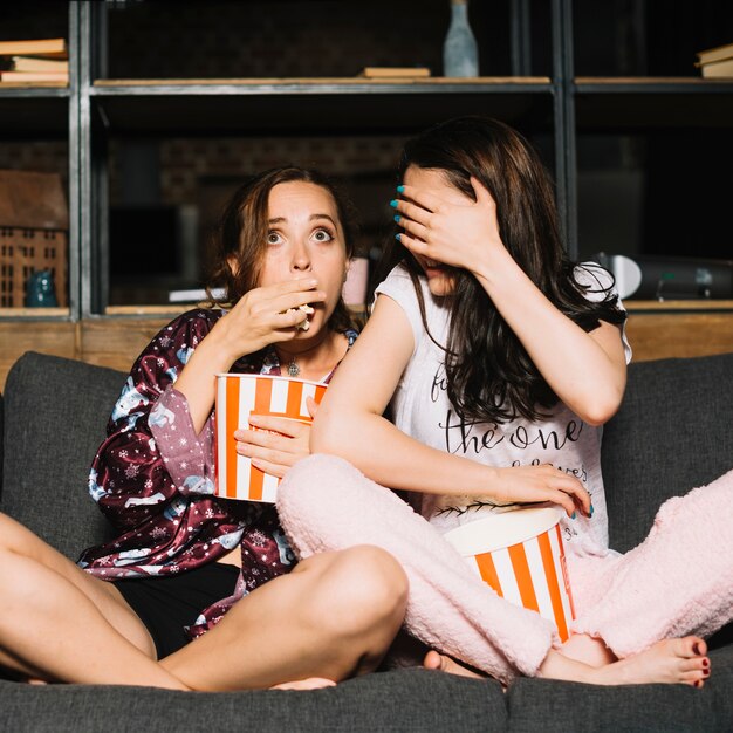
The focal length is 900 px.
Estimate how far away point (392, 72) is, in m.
2.06
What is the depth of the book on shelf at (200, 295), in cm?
202.5
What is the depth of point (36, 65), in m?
2.04
